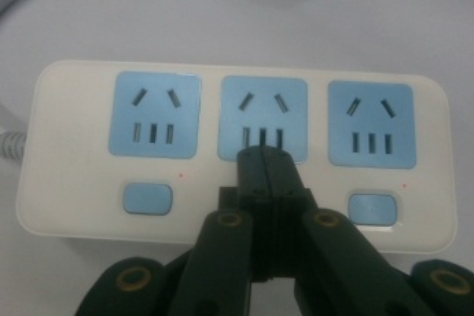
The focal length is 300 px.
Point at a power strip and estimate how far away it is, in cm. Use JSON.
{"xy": [81, 177], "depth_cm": 11.3}
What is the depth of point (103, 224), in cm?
11.0
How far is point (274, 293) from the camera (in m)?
0.132
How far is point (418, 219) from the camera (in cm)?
11.1
